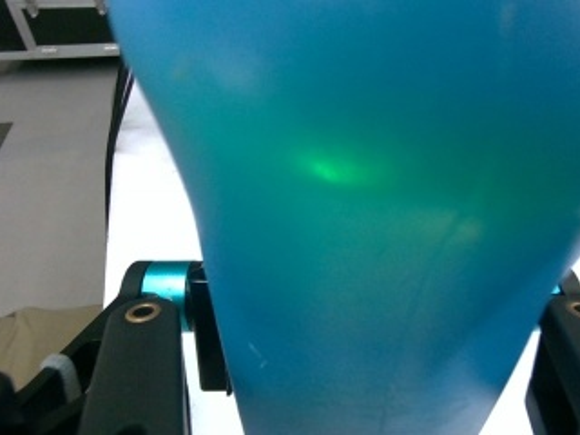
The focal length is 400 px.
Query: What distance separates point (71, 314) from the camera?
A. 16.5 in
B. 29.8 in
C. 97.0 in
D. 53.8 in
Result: A
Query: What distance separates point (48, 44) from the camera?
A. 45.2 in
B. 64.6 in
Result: B
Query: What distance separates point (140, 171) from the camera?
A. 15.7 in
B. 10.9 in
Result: A
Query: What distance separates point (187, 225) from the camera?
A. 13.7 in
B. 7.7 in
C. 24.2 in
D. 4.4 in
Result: A
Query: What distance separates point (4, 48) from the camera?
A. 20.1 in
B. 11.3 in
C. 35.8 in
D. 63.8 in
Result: D
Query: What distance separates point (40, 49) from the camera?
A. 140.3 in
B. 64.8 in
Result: B
